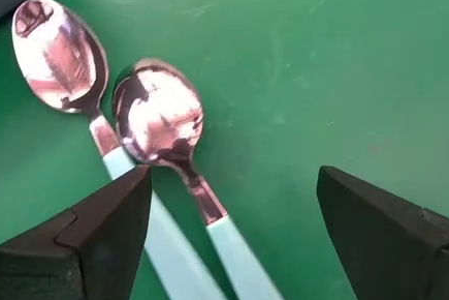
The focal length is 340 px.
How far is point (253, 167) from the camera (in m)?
0.146
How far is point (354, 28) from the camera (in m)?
0.158
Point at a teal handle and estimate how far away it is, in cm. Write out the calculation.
Position in the image: (254, 285)
Endpoints: (228, 275), (256, 257)
Apparent size = sqrt((256 - 228)**2 + (275 - 257)**2) = 33 px
True size ~ 1.2 cm
Distance = focal length * true size / apparent size = 340 * 1.2 / 33 = 12.4 cm
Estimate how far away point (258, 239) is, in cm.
13.8
